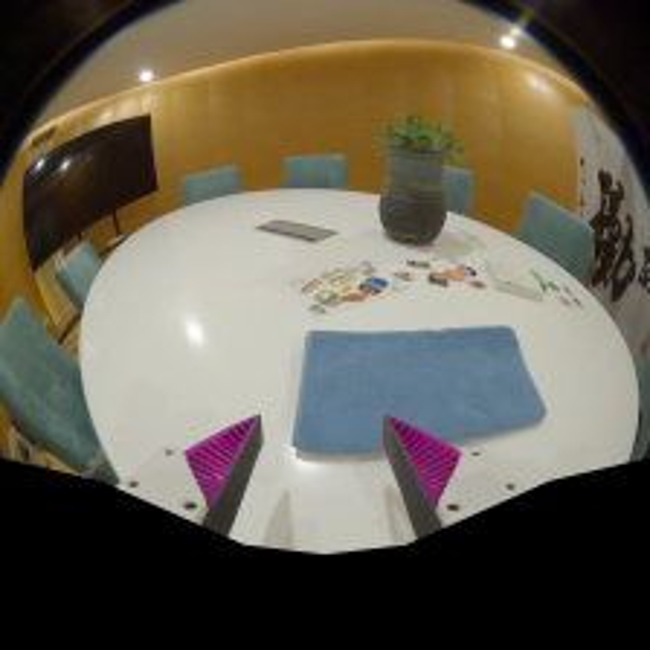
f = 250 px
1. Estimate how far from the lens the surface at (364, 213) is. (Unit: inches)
37.6 inches.
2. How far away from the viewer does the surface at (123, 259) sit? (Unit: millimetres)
808 millimetres.
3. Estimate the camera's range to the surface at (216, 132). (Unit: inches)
88.8 inches.
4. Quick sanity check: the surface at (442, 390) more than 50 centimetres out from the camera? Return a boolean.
False
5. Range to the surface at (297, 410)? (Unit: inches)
10.9 inches.
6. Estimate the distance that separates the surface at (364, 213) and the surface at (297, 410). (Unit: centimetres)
89.1 centimetres.
